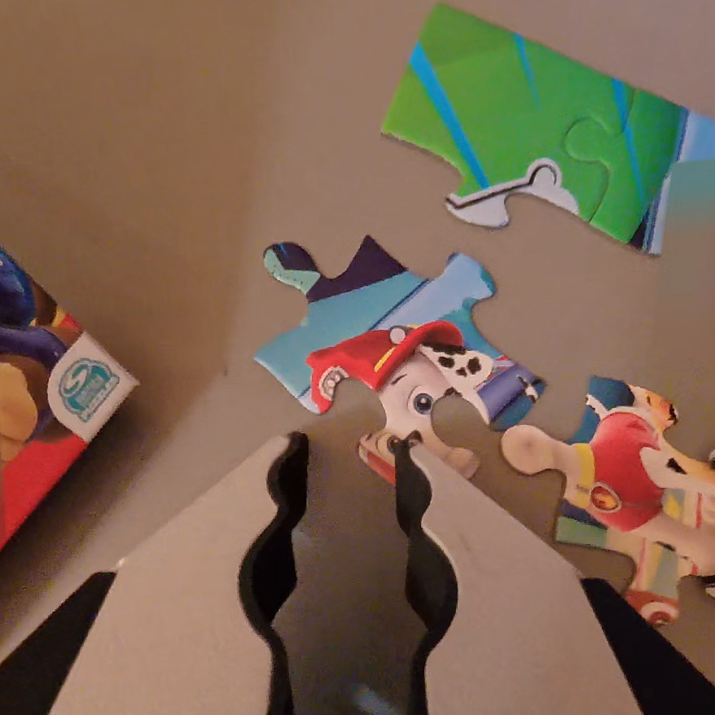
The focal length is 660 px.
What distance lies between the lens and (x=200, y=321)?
0.163 meters

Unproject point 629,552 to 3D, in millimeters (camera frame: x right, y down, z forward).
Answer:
(66, 48, 152)

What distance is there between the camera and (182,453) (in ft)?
0.491

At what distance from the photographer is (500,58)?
20.1cm

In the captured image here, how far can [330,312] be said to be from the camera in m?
0.168

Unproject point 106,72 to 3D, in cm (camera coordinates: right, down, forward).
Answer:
(-6.2, -6.6, 18.5)

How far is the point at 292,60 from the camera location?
193mm

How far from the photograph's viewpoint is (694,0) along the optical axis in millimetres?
217

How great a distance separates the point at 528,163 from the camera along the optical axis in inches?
7.49

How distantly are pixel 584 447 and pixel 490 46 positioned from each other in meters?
0.112

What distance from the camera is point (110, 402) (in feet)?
0.418

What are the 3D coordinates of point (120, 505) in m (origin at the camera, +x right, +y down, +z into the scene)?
(-0.053, 0.034, 0.143)

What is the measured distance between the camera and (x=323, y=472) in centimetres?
15.2
